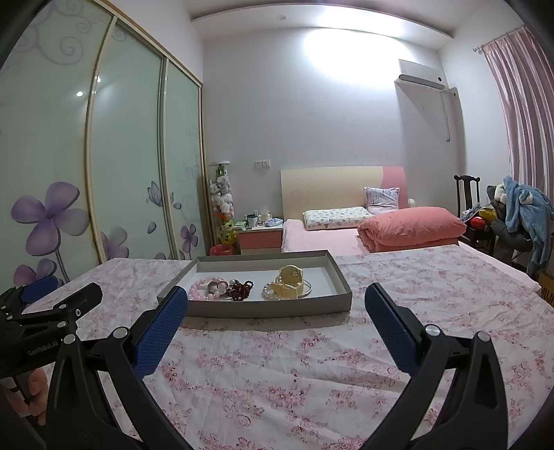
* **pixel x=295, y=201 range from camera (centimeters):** 230.5
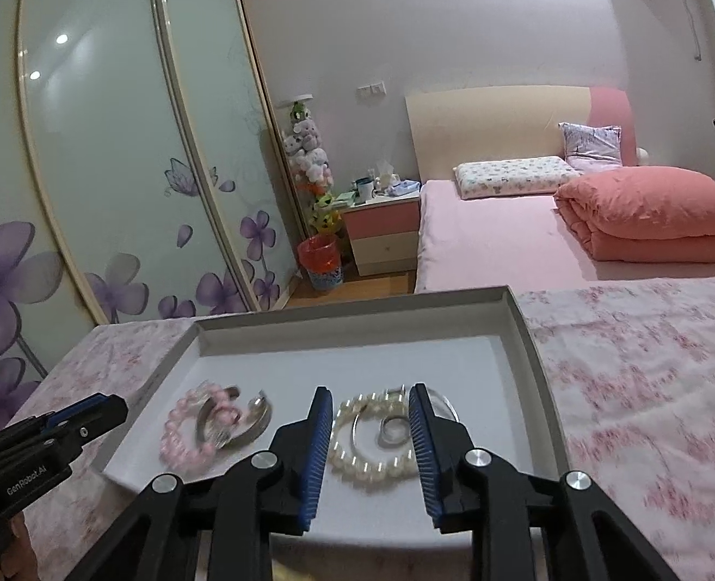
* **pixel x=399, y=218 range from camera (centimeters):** 184.1
